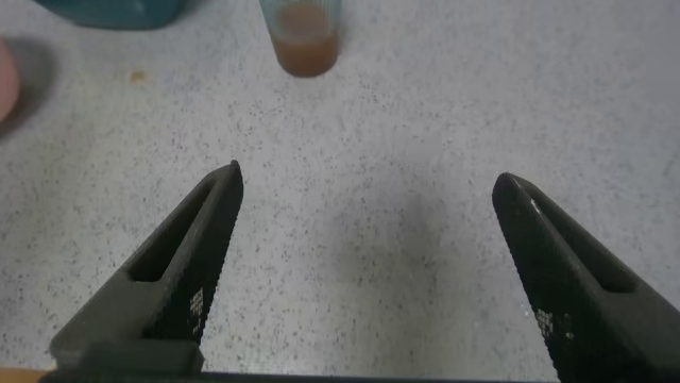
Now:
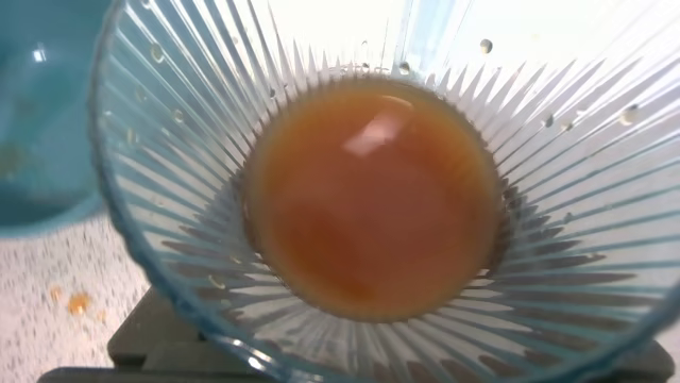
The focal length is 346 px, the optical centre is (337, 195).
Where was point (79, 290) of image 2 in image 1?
[137, 70]
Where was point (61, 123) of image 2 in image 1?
out of view
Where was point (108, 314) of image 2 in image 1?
[154, 79]
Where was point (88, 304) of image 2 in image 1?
[141, 75]
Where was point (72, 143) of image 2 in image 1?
out of view
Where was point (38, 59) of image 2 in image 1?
out of view
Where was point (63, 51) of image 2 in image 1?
out of view
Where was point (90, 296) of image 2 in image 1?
[142, 71]
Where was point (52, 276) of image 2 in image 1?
[117, 63]
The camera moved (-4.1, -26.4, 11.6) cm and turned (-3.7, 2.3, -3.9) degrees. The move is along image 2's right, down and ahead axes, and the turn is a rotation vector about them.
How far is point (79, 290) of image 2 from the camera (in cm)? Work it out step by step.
Same point in image 1: (137, 70)
Lens distortion: small
Without the rotation = (137, 70) rotated by (3.7, -2.3, 3.9) degrees = (122, 26)
Shift in y = 26 − 290 = -264 px
Pixels from centre = 26 − 195 = -169 px
Depth = (focal length × move down − pixels from centre × move ahead) / shift = (346 × (-26.4) − (-169) × 11.6) / (-264) = (-9134.4 − (-1960.4)) / (-264) = -7174 / (-264) = 27.2 cm
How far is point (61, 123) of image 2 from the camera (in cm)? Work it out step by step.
Same point in image 1: out of view, so can't triangulate
Depth by eye ≈ 30.4 cm
